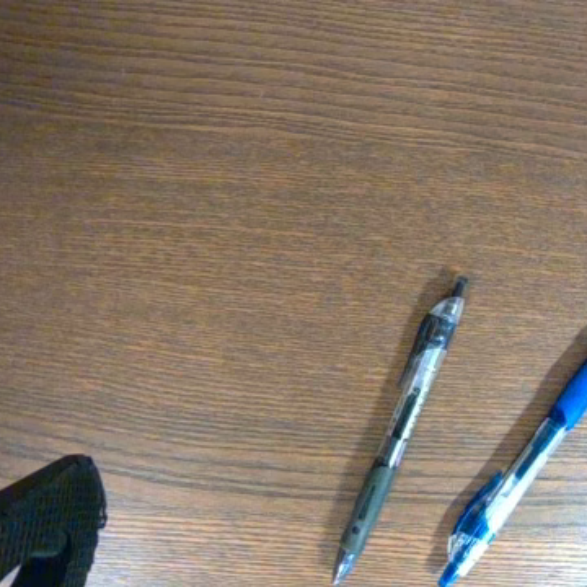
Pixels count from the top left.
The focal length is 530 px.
Question: Reading the photo as a north-up map, which of the grey pen seen at (x=439, y=323) or the blue pen seen at (x=486, y=512) would you reach first when walking in from its northern edge?
Answer: the grey pen

Question: Cropping slivers off the image's lower edge, which object is lost sooner, the grey pen seen at (x=439, y=323) or the blue pen seen at (x=486, y=512)?
Answer: the blue pen

Question: After a pan to centre the grey pen seen at (x=439, y=323) that goes twice as far as needed, on which side of centre does the grey pen seen at (x=439, y=323) end up, left or right?
Answer: left

